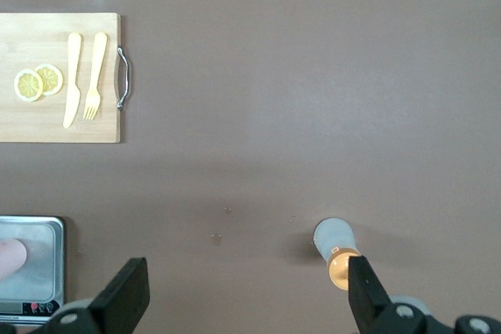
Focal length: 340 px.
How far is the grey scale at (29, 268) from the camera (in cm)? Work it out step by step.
Actual size ≈ 20.4 cm
Edge pixels: (27, 216), (27, 324)
Size in pixels = 324 − 216 = 108 px
Distance from the camera = focal length × actual size / size in pixels = 340 × 20.4 / 108 = 64.2 cm
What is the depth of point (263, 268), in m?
0.628
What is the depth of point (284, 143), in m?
0.620
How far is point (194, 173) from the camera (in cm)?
63.1
